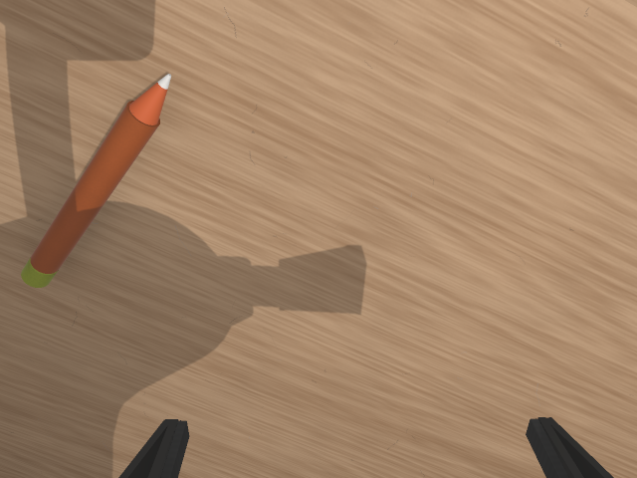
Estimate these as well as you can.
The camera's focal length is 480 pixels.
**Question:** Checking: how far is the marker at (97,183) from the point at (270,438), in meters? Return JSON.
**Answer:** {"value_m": 0.202}

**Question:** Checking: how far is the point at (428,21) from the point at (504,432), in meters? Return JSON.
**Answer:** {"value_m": 0.236}

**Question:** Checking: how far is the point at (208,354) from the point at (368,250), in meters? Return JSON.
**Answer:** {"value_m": 0.119}

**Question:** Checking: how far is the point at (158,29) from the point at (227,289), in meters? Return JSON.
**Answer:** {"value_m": 0.126}

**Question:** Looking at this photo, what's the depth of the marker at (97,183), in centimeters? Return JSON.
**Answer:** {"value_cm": 20.5}

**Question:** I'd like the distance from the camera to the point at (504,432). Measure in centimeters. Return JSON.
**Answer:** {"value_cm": 28.5}

